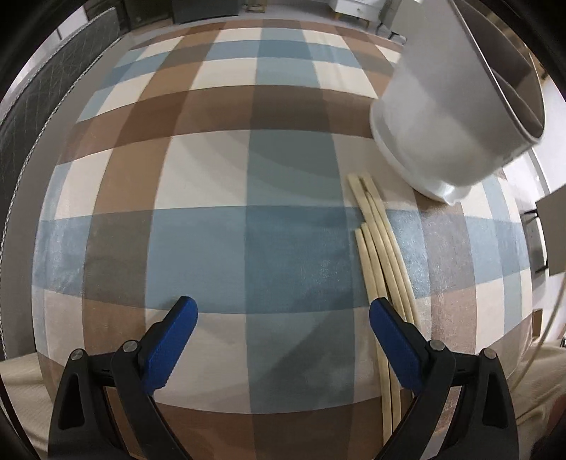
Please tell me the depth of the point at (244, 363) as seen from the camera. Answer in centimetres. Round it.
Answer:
11 cm
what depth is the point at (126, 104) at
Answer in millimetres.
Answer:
150 mm
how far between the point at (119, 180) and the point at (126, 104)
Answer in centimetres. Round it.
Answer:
11 cm
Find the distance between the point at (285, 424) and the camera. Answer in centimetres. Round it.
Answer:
10 cm
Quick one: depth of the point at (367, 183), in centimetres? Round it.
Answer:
14 cm
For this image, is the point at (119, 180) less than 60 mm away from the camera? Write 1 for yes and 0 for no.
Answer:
0
